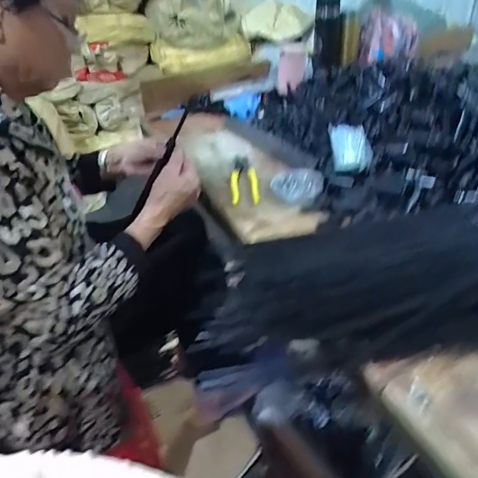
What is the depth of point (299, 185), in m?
0.726
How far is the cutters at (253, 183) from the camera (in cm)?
76.5
